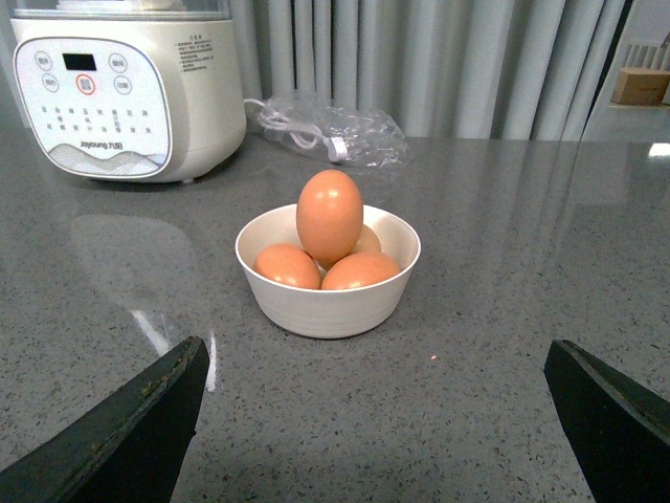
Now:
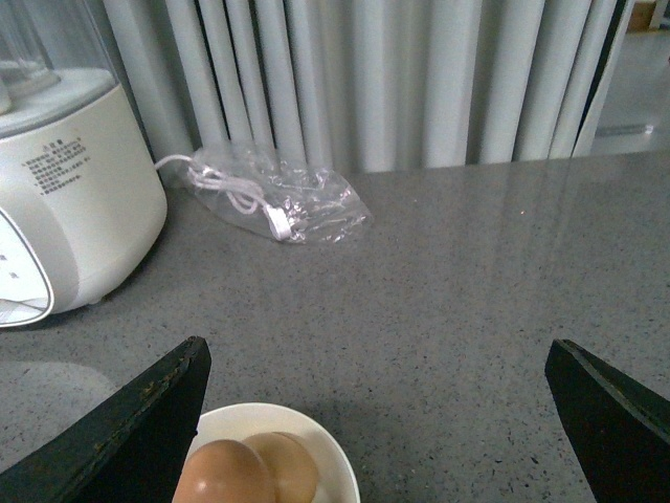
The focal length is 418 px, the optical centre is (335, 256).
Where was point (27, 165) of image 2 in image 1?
[178, 45]
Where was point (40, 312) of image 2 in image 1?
[157, 168]
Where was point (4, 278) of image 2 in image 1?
[141, 132]
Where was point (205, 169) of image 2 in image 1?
[274, 114]
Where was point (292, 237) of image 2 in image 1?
[348, 158]
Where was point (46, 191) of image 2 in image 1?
[184, 69]
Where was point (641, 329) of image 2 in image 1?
[625, 226]
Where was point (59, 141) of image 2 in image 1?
[199, 36]
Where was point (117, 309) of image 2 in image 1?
[206, 186]
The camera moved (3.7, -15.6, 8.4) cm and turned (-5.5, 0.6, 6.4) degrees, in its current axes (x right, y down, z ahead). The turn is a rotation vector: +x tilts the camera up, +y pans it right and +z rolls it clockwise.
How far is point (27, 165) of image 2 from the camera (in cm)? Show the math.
Same point in image 1: (178, 45)
Lens distortion: small
Corrected for the turn = (178, 45) rotated by (5.5, -0.6, -6.4) degrees = (138, 12)
Disparity in y = 12 − 165 = -153 px
Pixels from centre = 12 − 256 = -244 px
Depth = (focal length × move down − pixels from centre × move ahead) ÷ disparity = (418 × (-15.6) − (-244) × 8.4) ÷ (-153) = (-6520.8 − (-2049.6)) ÷ (-153) = -4471.2 ÷ (-153) = 29.2 cm
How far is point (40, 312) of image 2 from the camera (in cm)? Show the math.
Same point in image 1: (157, 168)
Lens distortion: small
Corrected for the turn = (157, 168) rotated by (5.5, -0.6, -6.4) degrees = (136, 146)
Disparity in y = 146 − 312 = -166 px
Pixels from centre = 146 − 256 = -110 px
Depth = (focal length × move down − pixels from centre × move ahead) ÷ disparity = (418 × (-15.6) − (-110) × 8.4) ÷ (-166) = (-6520.8 − (-924)) ÷ (-166) = -5596.8 ÷ (-166) = 33.7 cm
